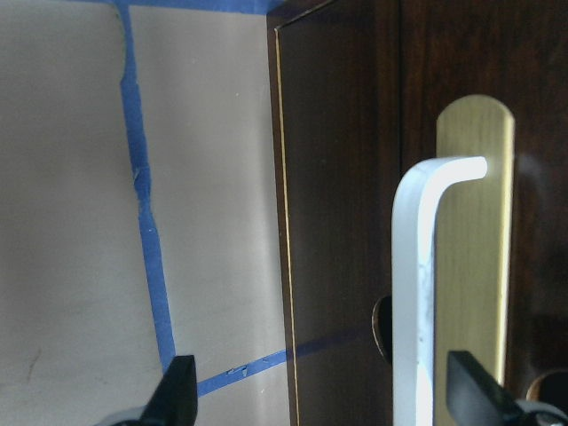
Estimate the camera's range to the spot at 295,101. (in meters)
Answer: Approx. 0.251 meters
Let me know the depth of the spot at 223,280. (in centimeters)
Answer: Approx. 27.6 centimeters
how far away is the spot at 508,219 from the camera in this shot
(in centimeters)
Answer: Approx. 14.2 centimeters
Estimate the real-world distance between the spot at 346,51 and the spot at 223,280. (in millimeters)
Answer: Approx. 162 millimeters
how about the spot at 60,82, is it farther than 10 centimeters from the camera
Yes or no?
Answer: Yes
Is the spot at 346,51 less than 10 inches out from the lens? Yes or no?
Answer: Yes
